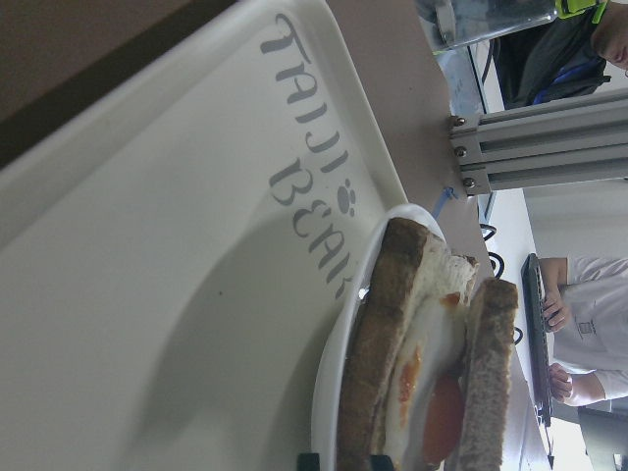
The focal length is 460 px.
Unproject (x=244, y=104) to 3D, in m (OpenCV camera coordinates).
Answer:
(-0.028, -0.053, 0.182)

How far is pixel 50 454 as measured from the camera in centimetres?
11.5

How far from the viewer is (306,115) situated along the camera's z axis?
218mm

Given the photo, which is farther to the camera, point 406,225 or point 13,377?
point 406,225

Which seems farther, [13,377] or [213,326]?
[213,326]

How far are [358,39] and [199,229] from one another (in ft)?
0.554

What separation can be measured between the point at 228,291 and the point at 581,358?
1899 millimetres

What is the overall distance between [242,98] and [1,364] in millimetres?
122

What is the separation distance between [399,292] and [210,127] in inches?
3.80

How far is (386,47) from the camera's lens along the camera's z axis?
297 millimetres

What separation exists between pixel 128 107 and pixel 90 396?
0.083m

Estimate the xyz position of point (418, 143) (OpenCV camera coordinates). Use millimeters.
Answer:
(77, -70, 336)

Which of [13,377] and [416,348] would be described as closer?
[13,377]

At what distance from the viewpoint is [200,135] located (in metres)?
0.162

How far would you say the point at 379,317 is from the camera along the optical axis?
7.10 inches

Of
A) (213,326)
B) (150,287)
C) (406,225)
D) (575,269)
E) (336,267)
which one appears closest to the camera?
(150,287)

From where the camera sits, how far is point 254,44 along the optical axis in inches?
7.40

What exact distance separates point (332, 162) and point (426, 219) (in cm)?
6.6

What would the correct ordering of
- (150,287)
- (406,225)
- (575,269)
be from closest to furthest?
(150,287) < (406,225) < (575,269)

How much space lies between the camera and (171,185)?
0.150m

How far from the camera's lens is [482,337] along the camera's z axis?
191 mm

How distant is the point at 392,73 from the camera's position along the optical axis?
30.4 centimetres

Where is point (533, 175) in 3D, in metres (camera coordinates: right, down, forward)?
(0.187, -0.054, 0.390)
